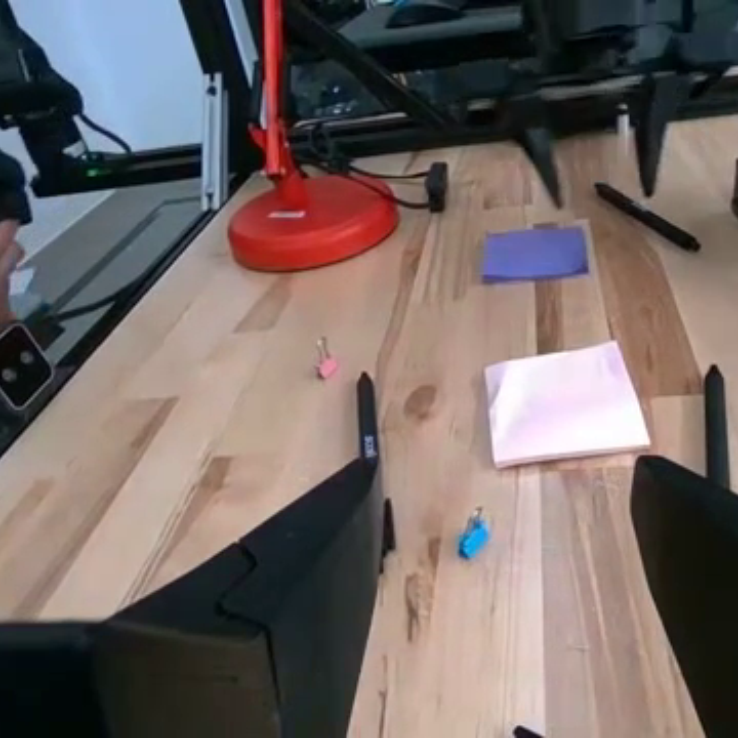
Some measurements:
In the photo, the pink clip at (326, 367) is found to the left of the gripper.
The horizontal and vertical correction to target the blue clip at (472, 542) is 0.6 centimeters left and 11.6 centimeters down.
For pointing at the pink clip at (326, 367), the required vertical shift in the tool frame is down.
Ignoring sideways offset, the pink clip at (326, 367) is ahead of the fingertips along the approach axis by 29.3 centimeters.
